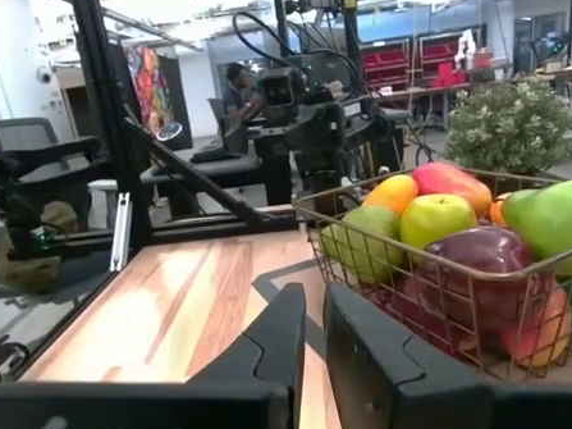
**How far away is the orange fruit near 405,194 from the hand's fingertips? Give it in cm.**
I'd put it at 32.3 cm.

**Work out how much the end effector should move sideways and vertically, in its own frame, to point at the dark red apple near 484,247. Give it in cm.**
Move 14.0 cm to the right and 6.0 cm down.

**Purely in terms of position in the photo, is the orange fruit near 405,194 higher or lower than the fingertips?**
The orange fruit near 405,194 is higher in the photo.

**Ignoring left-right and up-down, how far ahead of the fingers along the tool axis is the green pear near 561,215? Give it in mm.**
About 191 mm.

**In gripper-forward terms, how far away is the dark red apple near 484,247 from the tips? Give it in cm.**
Estimated 17.6 cm.

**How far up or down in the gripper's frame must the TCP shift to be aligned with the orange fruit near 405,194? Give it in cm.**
For the arm to point straight at the orange fruit near 405,194, its up/down shift in the tool frame is 5.4 cm down.

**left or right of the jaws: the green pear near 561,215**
I'd say right.

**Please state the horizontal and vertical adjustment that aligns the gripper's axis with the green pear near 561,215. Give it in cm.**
The sideways and vertical offset from the gripper's axis to the green pear near 561,215 is 20.1 cm to the right and 4.1 cm down.

